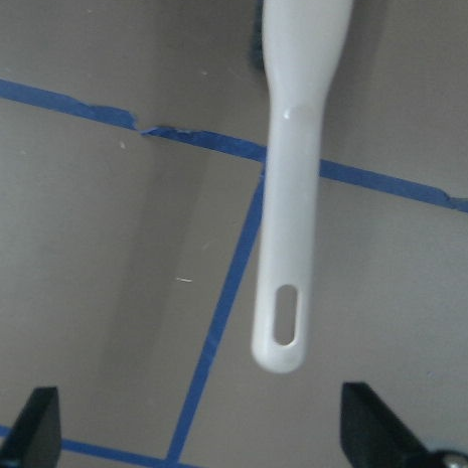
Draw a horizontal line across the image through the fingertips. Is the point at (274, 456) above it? no
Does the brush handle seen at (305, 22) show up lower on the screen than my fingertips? no
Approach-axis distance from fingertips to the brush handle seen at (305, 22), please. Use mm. about 47 mm
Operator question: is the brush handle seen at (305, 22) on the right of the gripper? yes
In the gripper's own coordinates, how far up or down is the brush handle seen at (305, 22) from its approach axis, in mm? up 140 mm
